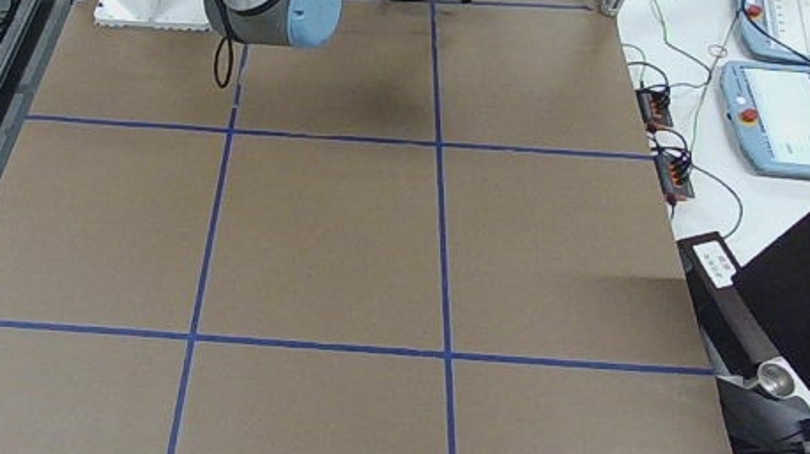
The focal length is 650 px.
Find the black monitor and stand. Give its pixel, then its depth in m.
(794, 334), 0.934 m
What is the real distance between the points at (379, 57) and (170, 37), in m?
0.447
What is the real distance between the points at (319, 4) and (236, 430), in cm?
61.5
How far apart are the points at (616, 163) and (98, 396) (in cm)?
97.5
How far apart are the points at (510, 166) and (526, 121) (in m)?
0.115
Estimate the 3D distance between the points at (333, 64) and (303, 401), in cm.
67.6
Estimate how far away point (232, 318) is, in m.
1.039
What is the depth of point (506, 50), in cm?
139.5
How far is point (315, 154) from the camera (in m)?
1.222
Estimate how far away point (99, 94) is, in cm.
130.5
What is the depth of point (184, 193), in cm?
117.2
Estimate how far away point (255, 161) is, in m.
1.214
